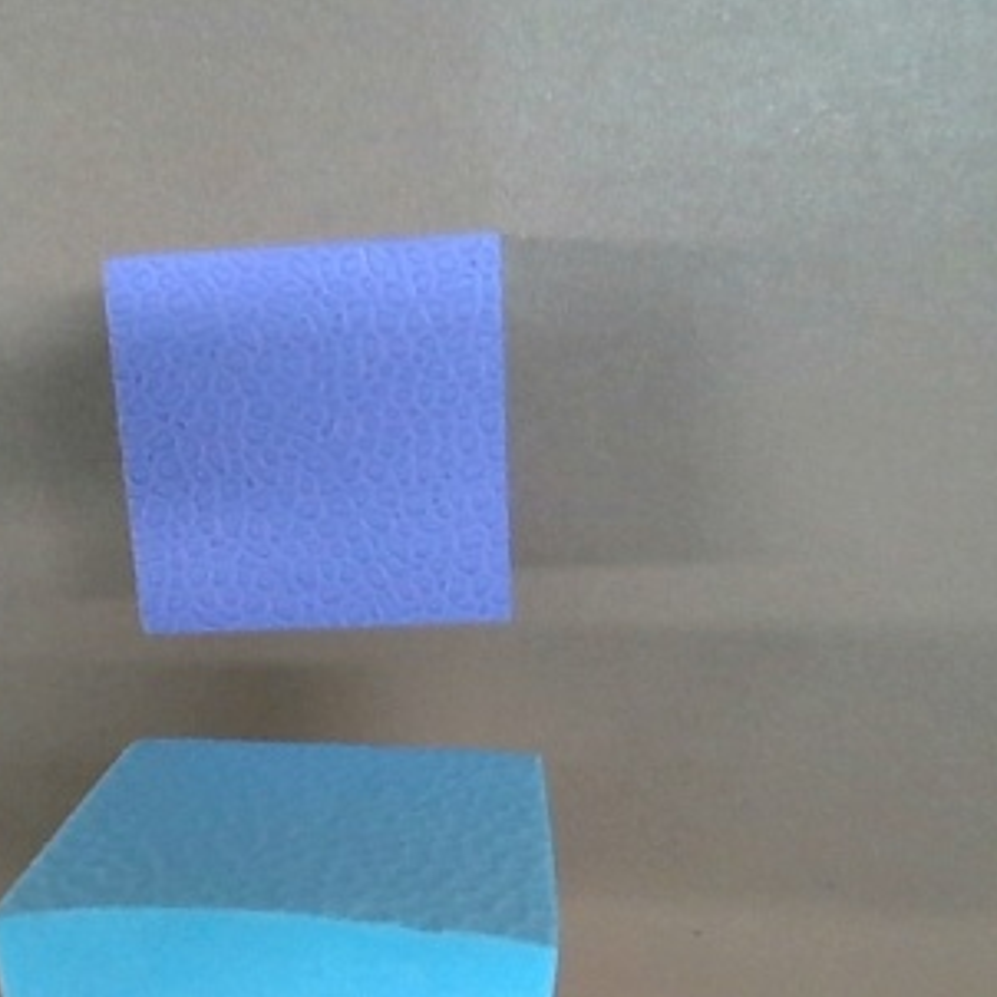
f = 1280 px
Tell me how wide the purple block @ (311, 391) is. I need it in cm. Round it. 6
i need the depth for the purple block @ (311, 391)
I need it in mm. 191
